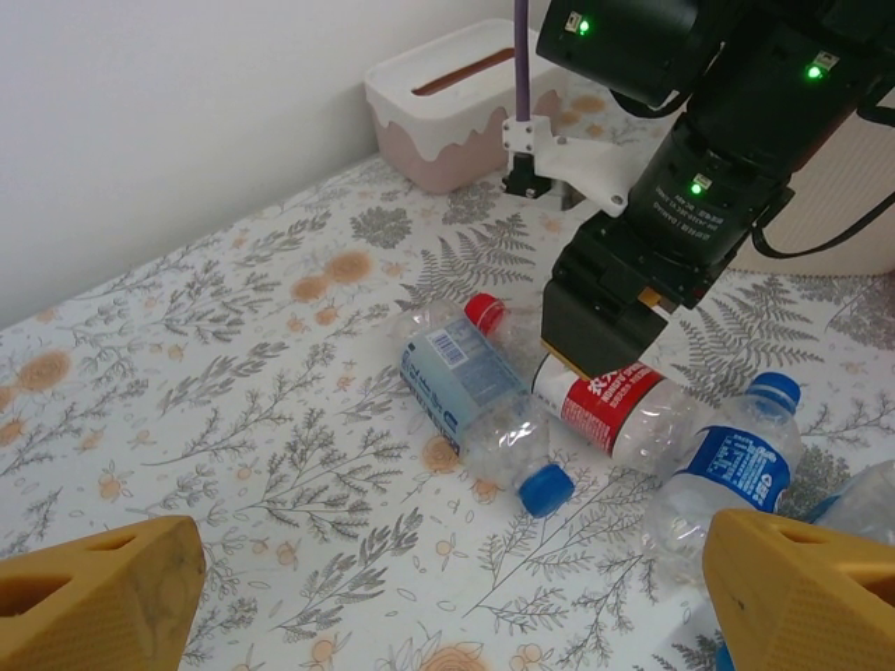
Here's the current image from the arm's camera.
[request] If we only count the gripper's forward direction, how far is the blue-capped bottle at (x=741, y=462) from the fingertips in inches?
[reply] Approximately 7.2 in
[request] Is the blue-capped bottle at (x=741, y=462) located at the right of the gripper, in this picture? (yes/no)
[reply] Yes
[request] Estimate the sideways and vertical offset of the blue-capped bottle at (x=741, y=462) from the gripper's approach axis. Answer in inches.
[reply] Right 6.6 in, down 5.0 in
